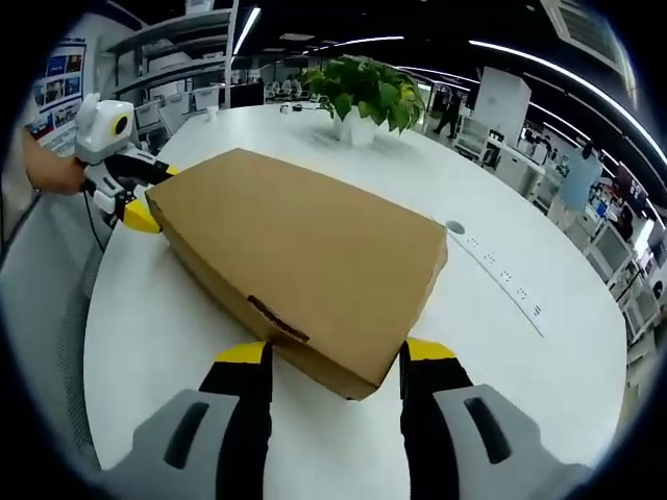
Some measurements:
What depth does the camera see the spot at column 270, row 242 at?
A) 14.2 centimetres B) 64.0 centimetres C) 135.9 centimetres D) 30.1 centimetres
A
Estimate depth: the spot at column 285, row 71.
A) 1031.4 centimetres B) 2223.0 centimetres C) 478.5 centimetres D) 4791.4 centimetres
C
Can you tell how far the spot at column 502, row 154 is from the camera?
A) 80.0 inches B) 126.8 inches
A
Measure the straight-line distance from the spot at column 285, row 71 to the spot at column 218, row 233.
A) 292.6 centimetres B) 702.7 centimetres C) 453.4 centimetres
B
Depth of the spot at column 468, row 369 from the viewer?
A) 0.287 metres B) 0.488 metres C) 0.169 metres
C
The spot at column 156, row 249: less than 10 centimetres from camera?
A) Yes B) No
B
